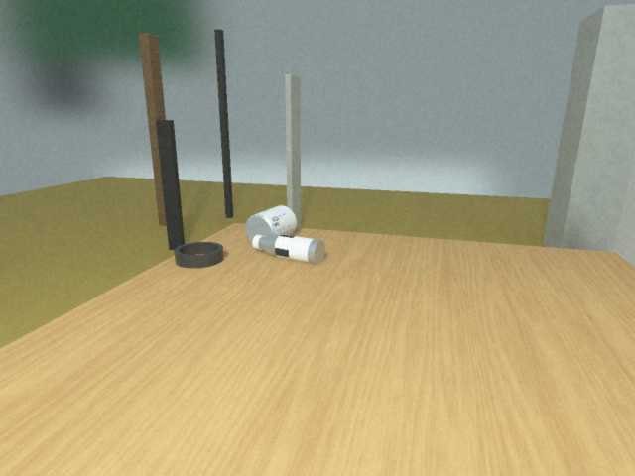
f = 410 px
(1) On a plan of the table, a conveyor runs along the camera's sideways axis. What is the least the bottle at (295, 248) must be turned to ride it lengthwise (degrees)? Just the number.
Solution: 27
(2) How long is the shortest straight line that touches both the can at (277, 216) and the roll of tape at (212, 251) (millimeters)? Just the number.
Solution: 78
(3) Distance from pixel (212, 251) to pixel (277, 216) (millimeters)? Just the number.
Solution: 159
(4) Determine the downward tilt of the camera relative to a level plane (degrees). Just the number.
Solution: 17
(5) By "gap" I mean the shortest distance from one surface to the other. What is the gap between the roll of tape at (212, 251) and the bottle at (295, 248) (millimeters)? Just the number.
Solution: 60
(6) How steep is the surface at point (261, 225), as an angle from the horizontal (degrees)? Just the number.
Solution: 90
